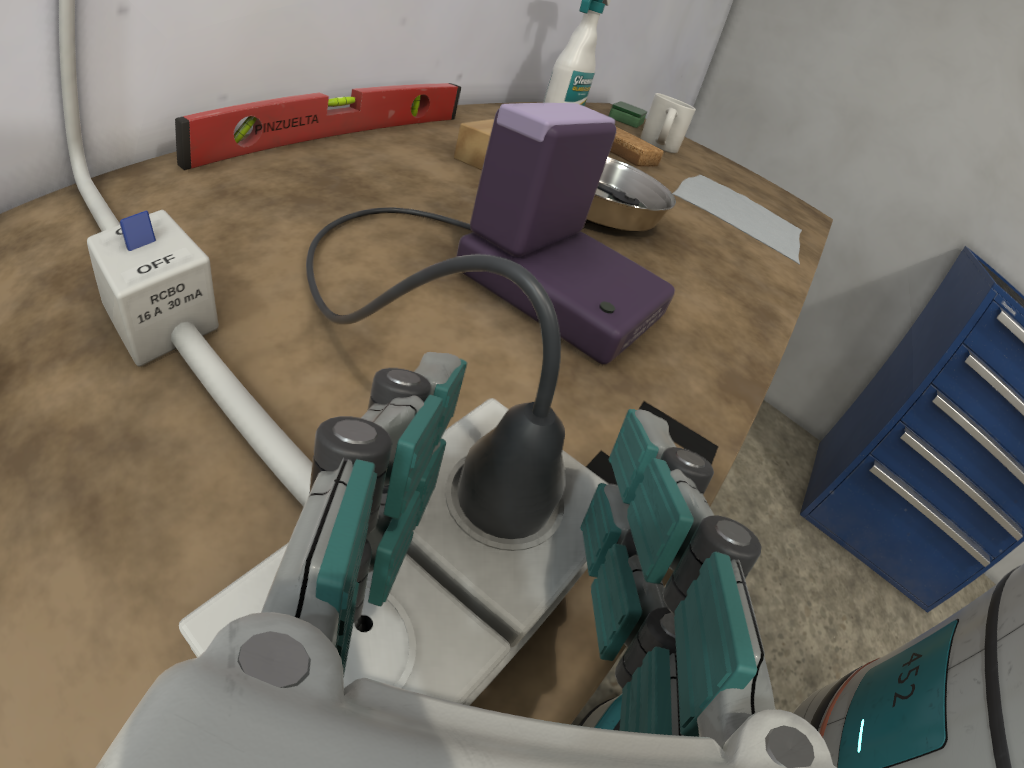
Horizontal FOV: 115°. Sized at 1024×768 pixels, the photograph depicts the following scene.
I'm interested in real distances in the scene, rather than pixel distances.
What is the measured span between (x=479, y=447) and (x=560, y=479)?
29 mm

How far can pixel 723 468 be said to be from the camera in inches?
11.10

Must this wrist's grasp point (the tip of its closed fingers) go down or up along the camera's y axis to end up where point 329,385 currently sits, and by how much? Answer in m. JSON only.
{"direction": "up", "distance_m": 0.027}

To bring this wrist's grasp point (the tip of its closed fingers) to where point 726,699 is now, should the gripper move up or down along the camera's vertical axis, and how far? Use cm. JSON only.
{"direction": "down", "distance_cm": 1.9}

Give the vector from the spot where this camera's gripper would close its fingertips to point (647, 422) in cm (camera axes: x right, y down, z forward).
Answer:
(3.6, -1.6, 0.1)

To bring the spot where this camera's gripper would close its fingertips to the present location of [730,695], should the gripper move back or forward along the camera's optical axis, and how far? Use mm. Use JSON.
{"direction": "back", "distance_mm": 85}

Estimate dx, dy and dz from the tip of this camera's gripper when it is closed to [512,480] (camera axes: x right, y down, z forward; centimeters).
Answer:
(-0.4, 0.2, 1.1)

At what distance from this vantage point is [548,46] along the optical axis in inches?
31.96

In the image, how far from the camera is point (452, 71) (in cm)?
68.7

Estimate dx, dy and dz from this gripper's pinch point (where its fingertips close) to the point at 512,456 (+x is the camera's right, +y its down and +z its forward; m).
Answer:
(-0.004, -0.006, 0.008)

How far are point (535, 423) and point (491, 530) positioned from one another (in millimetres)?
45

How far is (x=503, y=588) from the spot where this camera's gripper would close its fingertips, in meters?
0.042

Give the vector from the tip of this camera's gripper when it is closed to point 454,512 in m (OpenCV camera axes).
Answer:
(-0.024, 0.017, 0.028)

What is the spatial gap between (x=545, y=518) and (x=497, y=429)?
0.038 metres

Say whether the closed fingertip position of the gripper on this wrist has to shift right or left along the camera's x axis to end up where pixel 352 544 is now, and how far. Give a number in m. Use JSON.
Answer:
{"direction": "left", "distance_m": 0.026}

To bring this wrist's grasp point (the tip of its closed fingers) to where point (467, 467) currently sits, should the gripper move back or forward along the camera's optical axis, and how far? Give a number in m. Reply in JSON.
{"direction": "forward", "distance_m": 0.023}

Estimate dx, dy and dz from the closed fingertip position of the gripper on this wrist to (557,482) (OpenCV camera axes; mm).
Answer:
(11, 5, 19)

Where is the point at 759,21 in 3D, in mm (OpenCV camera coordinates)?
(824, -1208, 1260)

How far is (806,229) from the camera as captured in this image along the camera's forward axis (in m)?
0.753

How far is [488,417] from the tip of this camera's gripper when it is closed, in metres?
0.069
